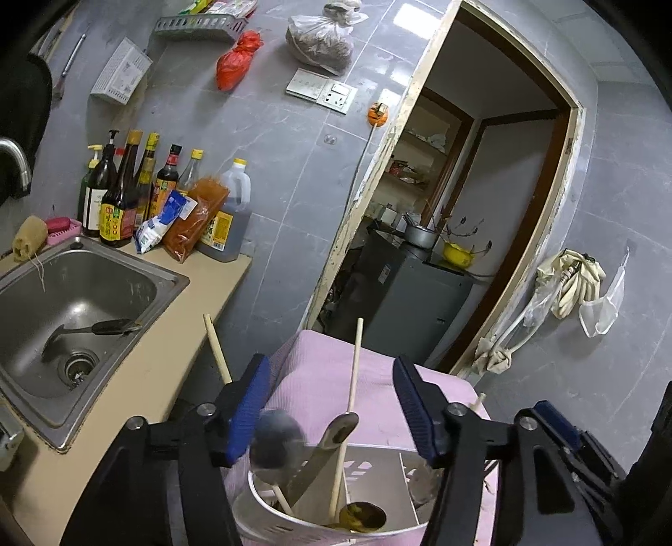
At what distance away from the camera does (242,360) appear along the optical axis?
0.848m

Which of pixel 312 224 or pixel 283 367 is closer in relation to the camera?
pixel 283 367

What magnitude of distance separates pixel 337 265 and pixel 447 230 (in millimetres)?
1305

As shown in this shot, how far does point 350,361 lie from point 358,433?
0.161 m

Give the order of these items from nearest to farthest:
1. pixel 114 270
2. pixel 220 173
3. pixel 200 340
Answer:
pixel 200 340
pixel 114 270
pixel 220 173

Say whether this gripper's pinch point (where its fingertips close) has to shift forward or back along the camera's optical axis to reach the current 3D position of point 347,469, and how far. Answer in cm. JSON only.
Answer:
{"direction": "forward", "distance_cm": 5.8}

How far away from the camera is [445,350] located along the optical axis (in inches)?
50.09

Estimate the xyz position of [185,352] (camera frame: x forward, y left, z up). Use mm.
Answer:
(314, 207, -84)

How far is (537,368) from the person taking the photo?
0.723 m

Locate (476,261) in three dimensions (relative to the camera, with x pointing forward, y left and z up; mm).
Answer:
(1322, -835, 180)

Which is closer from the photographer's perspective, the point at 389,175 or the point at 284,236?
the point at 284,236

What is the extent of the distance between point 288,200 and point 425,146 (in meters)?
1.685

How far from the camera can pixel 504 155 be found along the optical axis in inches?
47.82

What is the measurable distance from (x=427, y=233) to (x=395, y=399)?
47.52 inches

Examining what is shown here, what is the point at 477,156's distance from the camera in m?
1.512

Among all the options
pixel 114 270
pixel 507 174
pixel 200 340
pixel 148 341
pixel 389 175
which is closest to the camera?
pixel 148 341

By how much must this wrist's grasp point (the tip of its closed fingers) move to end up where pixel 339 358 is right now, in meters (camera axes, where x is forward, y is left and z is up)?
(0.335, -0.013, -0.085)

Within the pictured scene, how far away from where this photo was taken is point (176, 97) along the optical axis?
18.27 inches

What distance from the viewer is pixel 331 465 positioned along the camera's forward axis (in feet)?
0.512

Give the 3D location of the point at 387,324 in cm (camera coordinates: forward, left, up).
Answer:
(127.5, -27.4, -15.8)

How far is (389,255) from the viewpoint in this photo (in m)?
1.255

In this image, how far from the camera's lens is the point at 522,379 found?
774mm

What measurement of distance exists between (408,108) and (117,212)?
76.3 cm

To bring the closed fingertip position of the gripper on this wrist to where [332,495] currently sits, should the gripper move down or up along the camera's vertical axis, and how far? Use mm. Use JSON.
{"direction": "down", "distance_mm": 103}

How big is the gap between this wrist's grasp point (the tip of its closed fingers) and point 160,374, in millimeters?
261

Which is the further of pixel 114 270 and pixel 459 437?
pixel 114 270

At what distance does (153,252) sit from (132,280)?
0.104 meters
